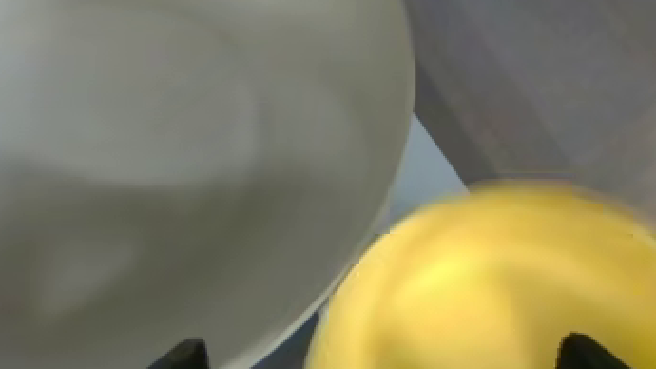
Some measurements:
From the camera, how far is pixel 132,221? -> 8.4 inches
Pixel 132,221 to pixel 31,56, how far? -> 2.8 inches
Which would the camera see as farther away: pixel 514,301 or pixel 535,58? -> pixel 535,58
Based on this photo, what's the distance between pixel 535,58 and pixel 514,301? -> 4.3 inches
Please give distance of pixel 533,185 from pixel 651,187. -> 1.9 inches
